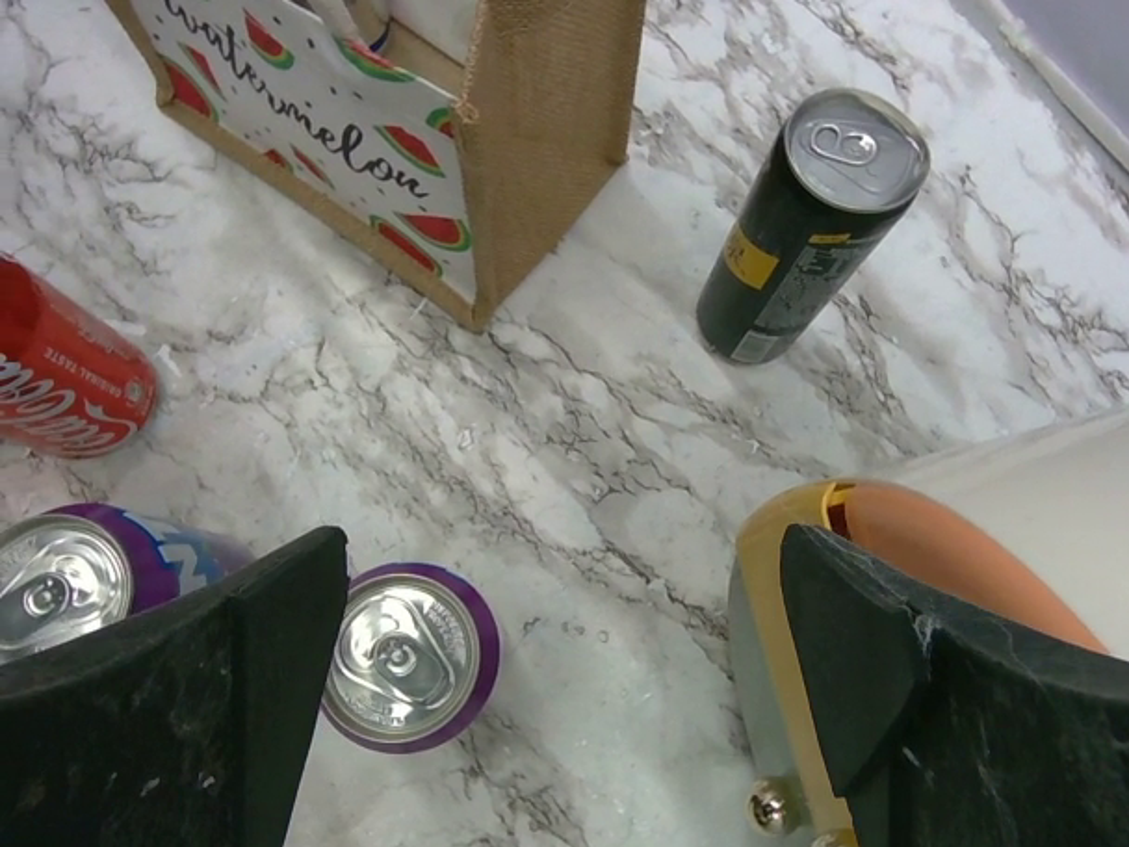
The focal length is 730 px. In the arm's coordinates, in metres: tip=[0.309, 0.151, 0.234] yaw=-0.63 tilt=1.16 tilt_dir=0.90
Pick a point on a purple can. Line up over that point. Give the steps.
Purple can: at (415, 667)
Where the gripper would land: (532, 607)
Error right in the image ≈ -0.041 m
Error up in the image ≈ -0.026 m
Image right, in the arm's axes = (cos(yaw), sin(yaw)) = (cos(-0.63), sin(-0.63)) = (0.808, -0.589)
Image up, in the arm's axes = (-sin(yaw), cos(yaw)) = (0.589, 0.808)
Move = error right * image right + error up * image up = -0.041 * (0.808, -0.589) + (-0.026) * (0.589, 0.808) = (-0.048, 0.003) m
Goal = tip + move = (0.309, 0.151) + (-0.048, 0.003) = (0.261, 0.154) m
Length of the move = sqrt((-0.048)^2 + 0.003^2) = 0.048 m
Lined up to begin with (within 0.02 m)? 0.048 >= 0.02, so no
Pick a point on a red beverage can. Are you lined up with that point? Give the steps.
Red beverage can: at (77, 385)
Where the gripper would land: (532, 607)
Error right in the image ≈ -0.190 m
Error up in the image ≈ 0.086 m
Image right, in the arm's axes = (cos(yaw), sin(yaw)) = (cos(-0.63), sin(-0.63)) = (0.808, -0.589)
Image up, in the arm's axes = (-sin(yaw), cos(yaw)) = (0.589, 0.808)
Move = error right * image right + error up * image up = -0.190 * (0.808, -0.589) + 0.086 * (0.589, 0.808) = (-0.103, 0.181) m
Goal = tip + move = (0.309, 0.151) + (-0.103, 0.181) = (0.206, 0.332) m
Length of the move = sqrt((-0.103)^2 + 0.181^2) = 0.208 m
Lined up (within 0.02 m)? 0.208 >= 0.02, so no
